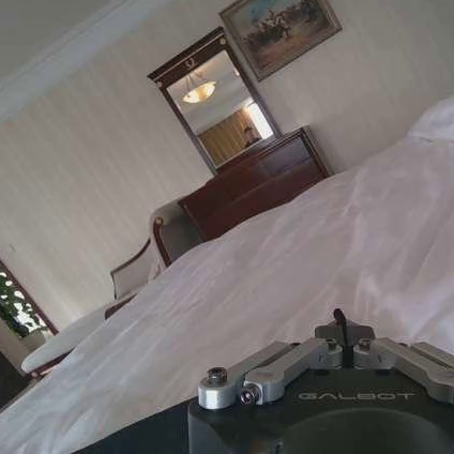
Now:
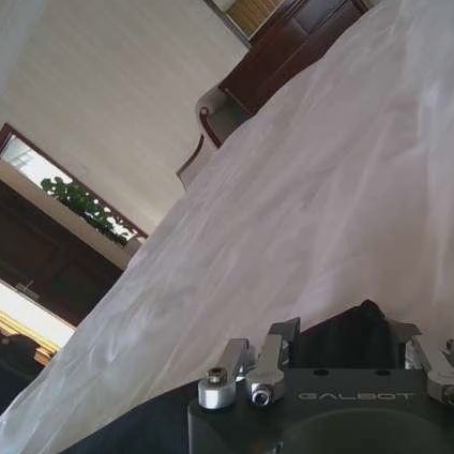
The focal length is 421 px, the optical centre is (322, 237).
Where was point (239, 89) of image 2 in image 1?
[196, 210]
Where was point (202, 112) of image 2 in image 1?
[157, 222]
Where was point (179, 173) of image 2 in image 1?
[113, 273]
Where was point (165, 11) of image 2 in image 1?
[145, 127]
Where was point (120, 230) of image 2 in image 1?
[24, 319]
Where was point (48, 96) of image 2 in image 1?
[0, 172]
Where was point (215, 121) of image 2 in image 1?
[166, 232]
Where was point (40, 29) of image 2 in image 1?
[18, 114]
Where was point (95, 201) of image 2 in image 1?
[8, 283]
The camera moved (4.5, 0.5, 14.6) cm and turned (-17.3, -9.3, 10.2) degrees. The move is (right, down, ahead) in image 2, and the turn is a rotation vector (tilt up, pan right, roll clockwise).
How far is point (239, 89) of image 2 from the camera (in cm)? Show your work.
In image 1: (196, 210)
Lens distortion: small
With the camera's turn undone = (196, 210) rotated by (17.3, 9.3, -10.2) degrees = (248, 98)
Disparity in x = 248 - 239 = 9 px, too small to triangulate
Depth: about 316.5 cm
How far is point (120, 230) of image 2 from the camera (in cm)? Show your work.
In image 1: (24, 319)
Lens distortion: small
With the camera's turn undone = (24, 319) rotated by (17.3, 9.3, -10.2) degrees = (129, 230)
Disparity in x = 129 - 120 = 9 px, too small to triangulate
Depth: about 504.4 cm
